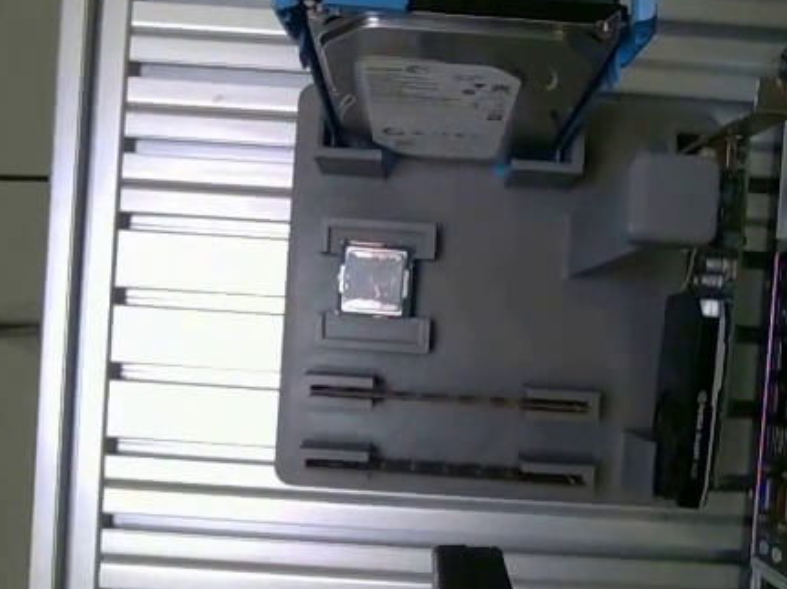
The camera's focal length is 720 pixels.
Relative to the camera, the small square chip sits at a depth of 356 millimeters.
The small square chip has a width of 35 millimeters.
The camera is separated from the grey parts holder @ (503, 392) by 369 millimeters.
The 3D distance between the small square chip @ (373, 270) and the grey parts holder @ (503, 392) comes to 90 millimeters.
